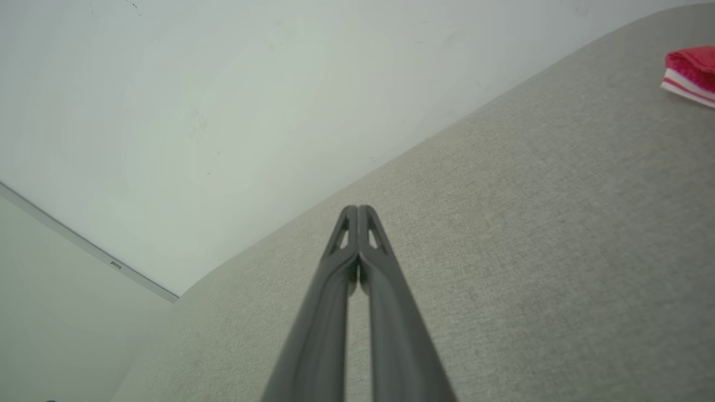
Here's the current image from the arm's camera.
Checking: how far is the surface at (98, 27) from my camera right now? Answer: I'd say 53.4 cm.
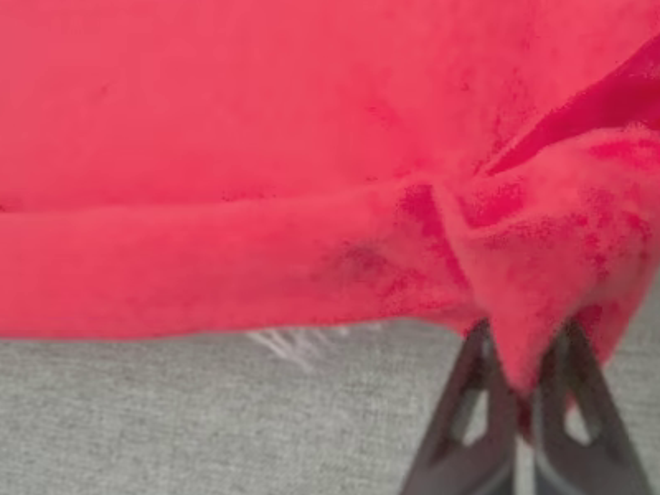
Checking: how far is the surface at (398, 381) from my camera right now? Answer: I'd say 15.6 cm.
